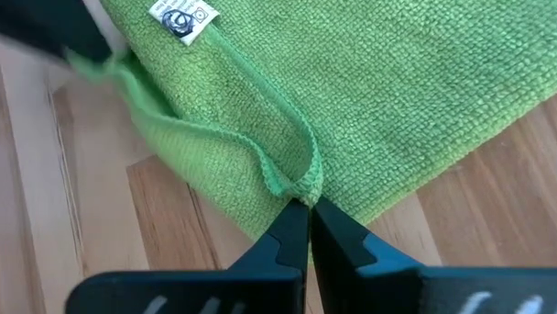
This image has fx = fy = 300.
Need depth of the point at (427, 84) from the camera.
about 10.4cm
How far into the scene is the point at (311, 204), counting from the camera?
about 9.6cm
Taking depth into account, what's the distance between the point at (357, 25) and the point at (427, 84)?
about 3.5cm
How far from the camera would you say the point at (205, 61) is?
about 13.3cm
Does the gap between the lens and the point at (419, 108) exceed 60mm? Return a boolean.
true
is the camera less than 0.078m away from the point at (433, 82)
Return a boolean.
false
